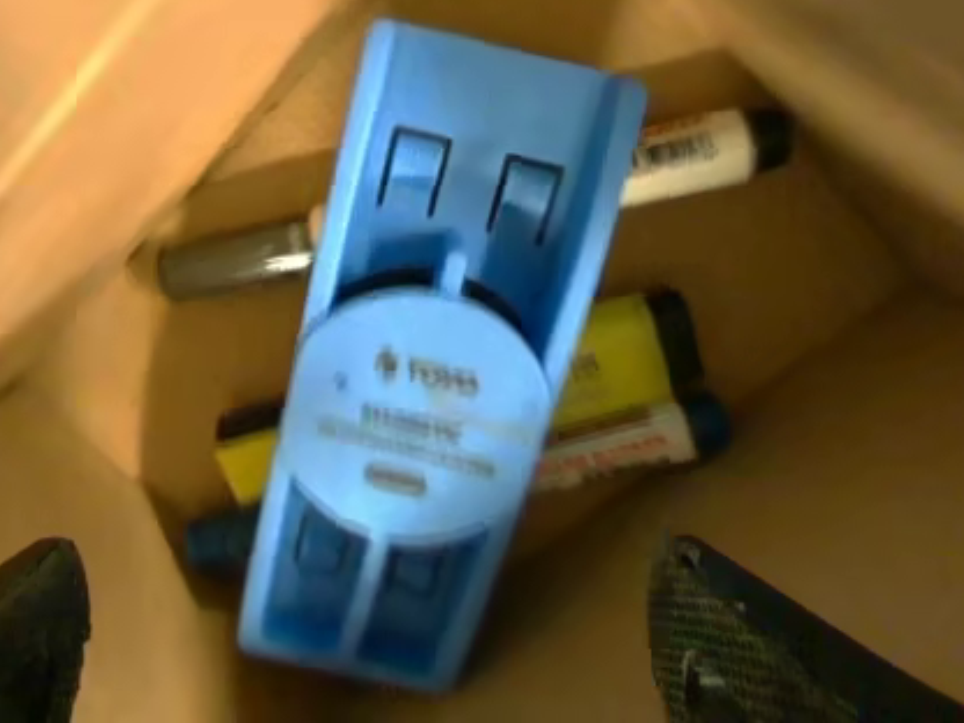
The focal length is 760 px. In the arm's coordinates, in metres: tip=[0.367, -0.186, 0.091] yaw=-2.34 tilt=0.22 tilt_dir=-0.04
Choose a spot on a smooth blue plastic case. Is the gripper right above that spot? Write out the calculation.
Smooth blue plastic case: at (432, 422)
Spot straight below the gripper: (411, 401)
Gap right in the image ≈ 0.004 m
Gap up in the image ≈ -0.004 m
Image right, in the arm's axes = (cos(yaw), sin(yaw)) = (cos(-2.34), sin(-2.34)) = (-0.696, -0.718)
Image up, in the arm's axes = (-sin(yaw), cos(yaw)) = (0.718, -0.696)
Move = gap right × image right + gap up × image up = 0.004 × (-0.696, -0.718) + (-0.004) × (0.718, -0.696) = (-0.006, 0.000) m
Goal = tip + move = (0.367, -0.186) + (-0.006, 0.000) = (0.361, -0.186) m
Distance to move = √((-0.006)² + 0.000²) = 0.006 m
Lined up (within 0.02 m)? 0.006 < 0.02, so yes
